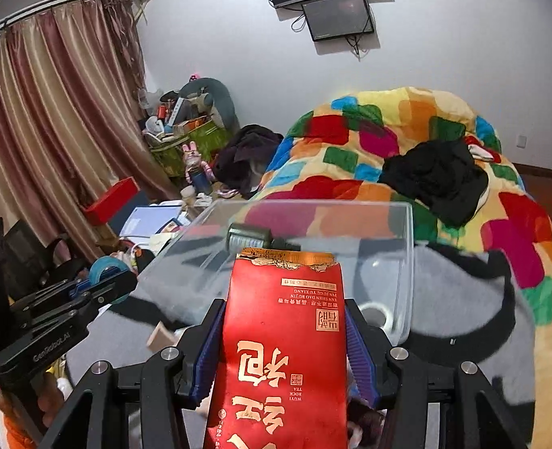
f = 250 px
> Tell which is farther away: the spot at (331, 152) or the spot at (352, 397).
spot at (331, 152)
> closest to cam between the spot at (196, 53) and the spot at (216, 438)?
spot at (216, 438)
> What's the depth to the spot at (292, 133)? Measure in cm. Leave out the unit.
85.8
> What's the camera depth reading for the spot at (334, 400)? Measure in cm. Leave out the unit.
7.5
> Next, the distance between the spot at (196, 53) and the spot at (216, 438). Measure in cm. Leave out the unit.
220.9
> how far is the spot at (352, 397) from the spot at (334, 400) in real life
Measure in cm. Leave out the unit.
10.7
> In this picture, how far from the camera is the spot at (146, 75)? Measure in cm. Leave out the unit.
180.3
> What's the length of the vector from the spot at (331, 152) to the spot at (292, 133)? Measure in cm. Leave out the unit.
20.0
